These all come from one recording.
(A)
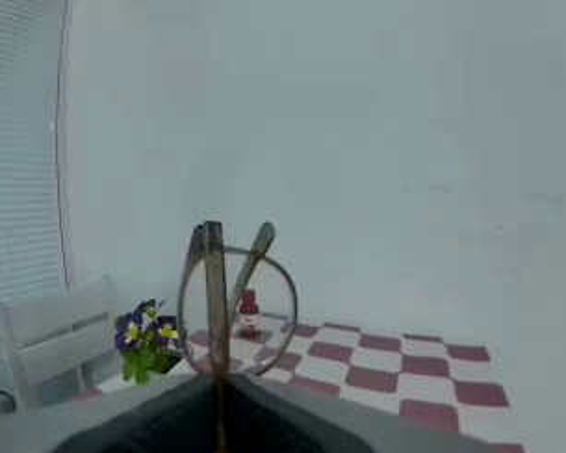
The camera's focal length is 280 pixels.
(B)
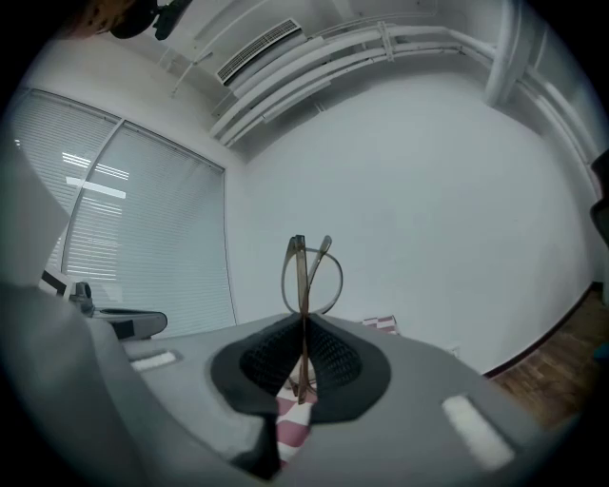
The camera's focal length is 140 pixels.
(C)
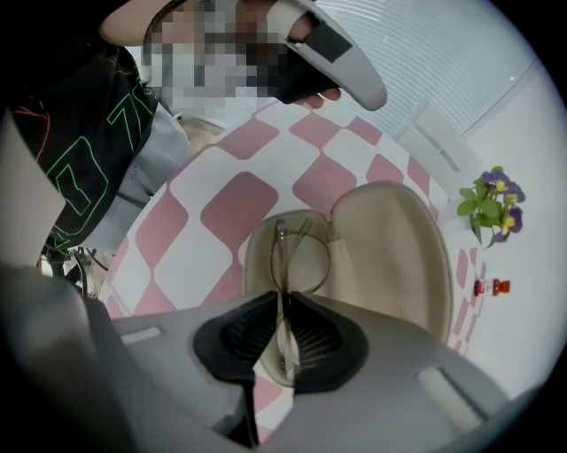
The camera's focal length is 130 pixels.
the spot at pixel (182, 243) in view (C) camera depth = 0.128 m
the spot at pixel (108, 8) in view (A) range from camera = 0.730 m
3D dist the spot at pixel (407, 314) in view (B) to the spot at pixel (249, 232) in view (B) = 1.422 m
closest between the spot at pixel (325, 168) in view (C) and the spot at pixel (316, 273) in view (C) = the spot at pixel (316, 273) in view (C)
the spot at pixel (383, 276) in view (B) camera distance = 0.782 m
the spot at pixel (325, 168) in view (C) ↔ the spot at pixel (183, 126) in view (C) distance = 1.770 m
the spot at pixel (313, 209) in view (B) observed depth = 1.056 m
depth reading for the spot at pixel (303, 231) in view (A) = 0.678 m
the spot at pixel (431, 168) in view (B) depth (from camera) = 0.689 m
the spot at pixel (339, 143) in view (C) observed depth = 0.181 m
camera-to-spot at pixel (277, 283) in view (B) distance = 1.125 m
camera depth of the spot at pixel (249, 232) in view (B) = 1.351 m
